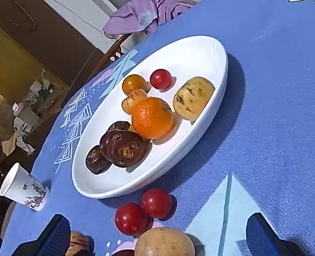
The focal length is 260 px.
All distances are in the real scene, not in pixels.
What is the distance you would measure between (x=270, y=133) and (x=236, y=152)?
3.5 cm

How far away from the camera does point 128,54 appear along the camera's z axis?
0.625 meters

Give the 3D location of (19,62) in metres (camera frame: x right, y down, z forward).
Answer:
(-0.760, -0.379, 1.240)

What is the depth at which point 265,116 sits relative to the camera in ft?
0.718

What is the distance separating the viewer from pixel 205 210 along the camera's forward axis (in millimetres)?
200

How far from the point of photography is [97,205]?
0.313 metres

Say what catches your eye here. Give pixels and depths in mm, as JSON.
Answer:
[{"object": "white plate", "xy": [199, 56], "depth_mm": 332}, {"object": "tan round fruit", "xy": [164, 252], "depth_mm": 158}]

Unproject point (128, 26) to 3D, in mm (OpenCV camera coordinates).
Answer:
(-136, -481, 1135)

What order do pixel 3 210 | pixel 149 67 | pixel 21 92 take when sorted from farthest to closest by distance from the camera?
pixel 3 210
pixel 21 92
pixel 149 67

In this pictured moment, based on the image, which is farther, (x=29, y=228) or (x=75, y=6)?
(x=75, y=6)

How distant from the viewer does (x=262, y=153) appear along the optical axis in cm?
19.7

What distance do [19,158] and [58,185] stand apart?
4.535ft

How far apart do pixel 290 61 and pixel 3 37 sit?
130.7cm

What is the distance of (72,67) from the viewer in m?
1.349

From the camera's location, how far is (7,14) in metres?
1.077

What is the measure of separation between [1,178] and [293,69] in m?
2.141

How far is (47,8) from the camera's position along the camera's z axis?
132.1cm

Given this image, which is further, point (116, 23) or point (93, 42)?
point (93, 42)
